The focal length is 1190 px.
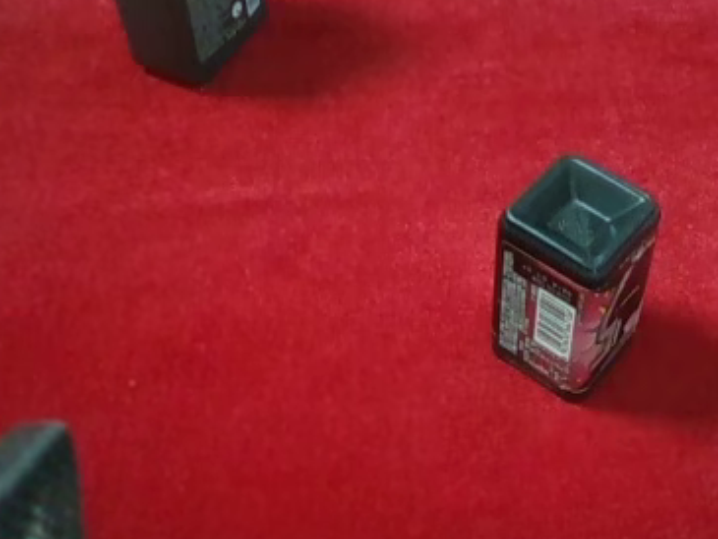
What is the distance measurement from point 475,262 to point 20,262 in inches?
6.98

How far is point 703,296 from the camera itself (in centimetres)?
45.7

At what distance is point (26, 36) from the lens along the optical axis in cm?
56.2

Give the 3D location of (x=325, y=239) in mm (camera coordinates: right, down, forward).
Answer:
(-13, -12, 482)

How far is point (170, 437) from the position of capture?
0.432 meters

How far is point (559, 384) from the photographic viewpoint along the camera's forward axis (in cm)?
42.6

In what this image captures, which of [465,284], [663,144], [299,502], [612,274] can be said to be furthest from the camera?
[663,144]

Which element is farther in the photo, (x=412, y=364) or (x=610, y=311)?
(x=412, y=364)

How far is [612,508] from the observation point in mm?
407

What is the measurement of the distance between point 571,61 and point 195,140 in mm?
173

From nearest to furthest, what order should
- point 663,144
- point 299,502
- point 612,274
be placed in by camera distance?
point 612,274 → point 299,502 → point 663,144

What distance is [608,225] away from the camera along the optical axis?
38.6cm

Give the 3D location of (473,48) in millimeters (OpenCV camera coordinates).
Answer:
(52, -102, 546)

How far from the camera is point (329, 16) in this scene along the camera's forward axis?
0.563 metres

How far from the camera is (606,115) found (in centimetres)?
51.7

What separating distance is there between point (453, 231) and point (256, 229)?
0.079m

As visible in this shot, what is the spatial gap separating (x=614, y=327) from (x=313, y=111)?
0.594 ft

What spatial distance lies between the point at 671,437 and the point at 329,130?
19.7cm

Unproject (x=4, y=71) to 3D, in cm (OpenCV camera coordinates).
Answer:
(-15.8, -8.9, 54.8)

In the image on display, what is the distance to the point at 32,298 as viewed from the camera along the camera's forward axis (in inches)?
18.55

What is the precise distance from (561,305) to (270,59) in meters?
0.218

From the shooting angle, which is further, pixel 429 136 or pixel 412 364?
pixel 429 136

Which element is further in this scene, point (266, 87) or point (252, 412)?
point (266, 87)
